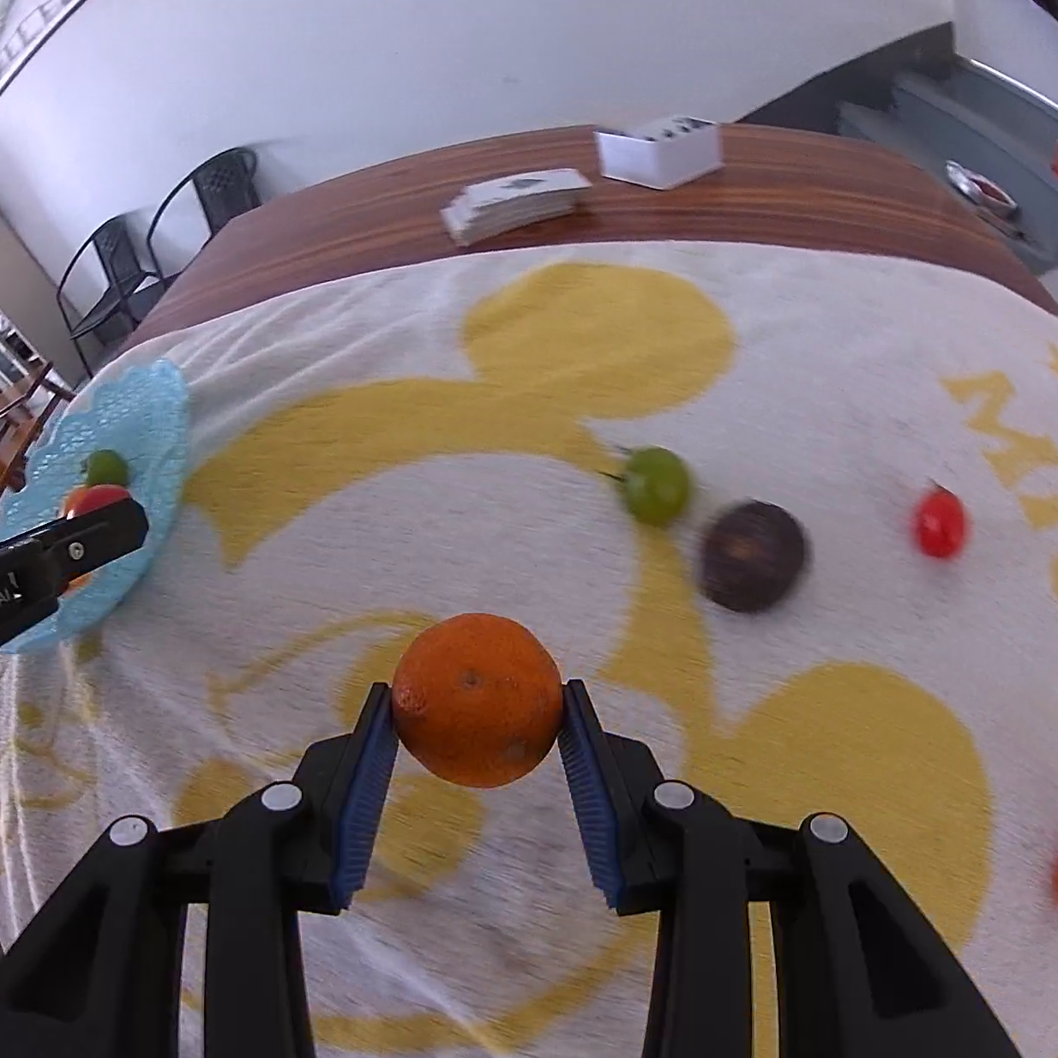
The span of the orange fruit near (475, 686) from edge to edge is 3.5 centimeters.
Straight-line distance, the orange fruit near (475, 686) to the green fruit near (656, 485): 11.6 centimeters.
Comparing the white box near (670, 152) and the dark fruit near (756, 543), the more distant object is the white box.
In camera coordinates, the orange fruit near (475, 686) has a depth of 10.2 centimeters.
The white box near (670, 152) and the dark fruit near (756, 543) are 38.0 centimeters apart.
